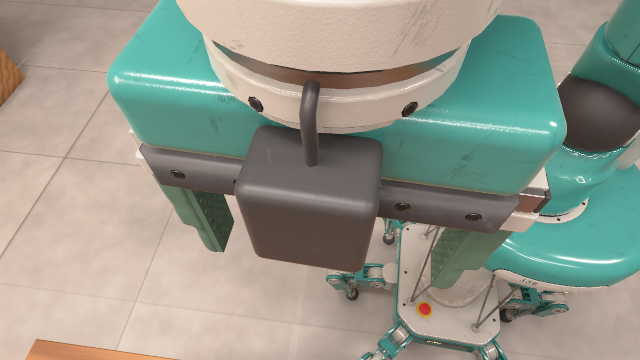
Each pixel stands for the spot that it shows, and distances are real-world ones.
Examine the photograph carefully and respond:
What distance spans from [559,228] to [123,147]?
70.78 inches

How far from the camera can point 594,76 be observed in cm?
47.1

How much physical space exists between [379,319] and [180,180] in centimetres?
134.9

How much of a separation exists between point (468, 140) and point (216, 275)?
1.471 meters

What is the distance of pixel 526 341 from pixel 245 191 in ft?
5.036

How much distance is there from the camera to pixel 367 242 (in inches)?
3.52

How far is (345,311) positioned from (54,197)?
1.342 m

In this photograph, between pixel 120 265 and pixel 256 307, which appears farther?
pixel 120 265

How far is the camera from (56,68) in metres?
2.128

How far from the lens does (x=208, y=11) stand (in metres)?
0.062

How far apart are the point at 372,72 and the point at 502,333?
1.512 metres

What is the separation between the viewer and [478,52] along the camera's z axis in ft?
0.307

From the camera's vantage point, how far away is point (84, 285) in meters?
1.418

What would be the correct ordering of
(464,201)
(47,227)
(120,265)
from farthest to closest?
1. (47,227)
2. (120,265)
3. (464,201)

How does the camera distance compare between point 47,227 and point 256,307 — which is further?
point 47,227

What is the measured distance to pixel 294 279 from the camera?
1432 mm

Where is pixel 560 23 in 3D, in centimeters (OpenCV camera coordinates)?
(152.2, -99.0, 238.0)

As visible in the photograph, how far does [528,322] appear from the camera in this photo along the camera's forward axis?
1343 mm

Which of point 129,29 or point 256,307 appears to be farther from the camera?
point 129,29

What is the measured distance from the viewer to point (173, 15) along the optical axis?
0.103 meters

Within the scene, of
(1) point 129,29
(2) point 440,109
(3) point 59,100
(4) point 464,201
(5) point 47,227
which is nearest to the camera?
(2) point 440,109

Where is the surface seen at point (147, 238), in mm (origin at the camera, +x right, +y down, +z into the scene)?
(-701, 238, 1529)

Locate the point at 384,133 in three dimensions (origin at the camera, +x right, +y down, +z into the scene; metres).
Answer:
(0.015, -0.011, 0.087)
